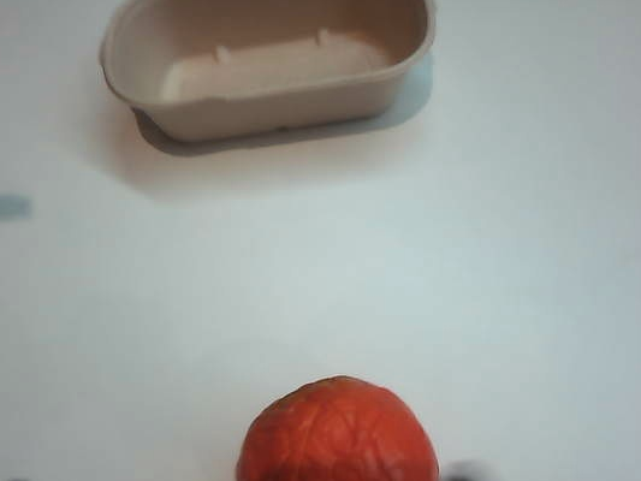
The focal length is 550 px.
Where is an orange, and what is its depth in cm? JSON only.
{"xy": [339, 469], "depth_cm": 17.4}
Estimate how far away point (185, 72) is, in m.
0.373
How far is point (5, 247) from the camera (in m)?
0.320
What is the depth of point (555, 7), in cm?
37.0
